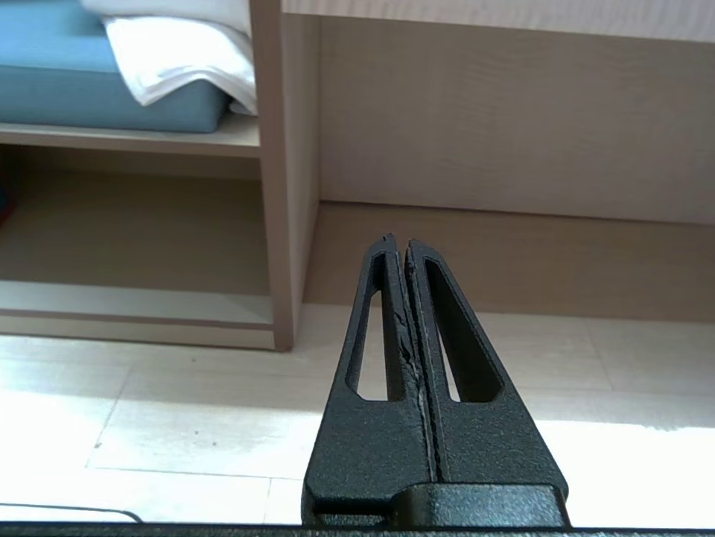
Query: Find the depth of the shoe shelf at (79, 297).
Options: 1.837 m | 0.898 m
Result: 0.898 m
Query: Measure the straight-line distance from the point at (503, 48) to the shoe shelf at (79, 297).
Options: 2.137 m | 1.463 m | 1.001 m
Result: 1.001 m
Query: From where the camera stands, is the point at (503, 48) or the point at (286, 382) closer?
Options: the point at (286, 382) | the point at (503, 48)
Result: the point at (286, 382)
Query: Nearer to camera: the point at (634, 221), or the point at (287, 446)?
Options: the point at (287, 446) | the point at (634, 221)
Result: the point at (287, 446)
Query: I'm trying to figure out if the point at (17, 201) or the point at (680, 443) is closer to the camera. Which?
Options: the point at (680, 443) | the point at (17, 201)
Result: the point at (680, 443)
Query: What's the distance from my viewpoint to the point at (316, 179)?
Options: 0.792 m | 1.136 m
Result: 1.136 m
Query: How far is the point at (316, 179) away from the point at (17, 201)?
Options: 0.691 m | 1.321 m
Result: 0.691 m
Query: What's the as-the-crow-flies distance from the point at (287, 446) to the point at (680, 443)?
Options: 0.668 m | 1.241 m | 0.360 m
Result: 0.668 m
